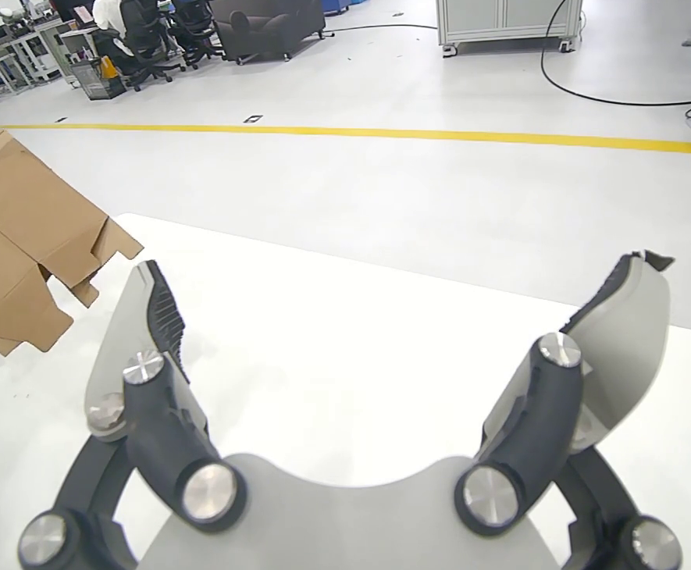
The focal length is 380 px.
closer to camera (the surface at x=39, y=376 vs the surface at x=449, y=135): The surface at x=39, y=376.
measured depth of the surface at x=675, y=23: 233 cm.
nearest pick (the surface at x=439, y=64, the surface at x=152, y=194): The surface at x=152, y=194.
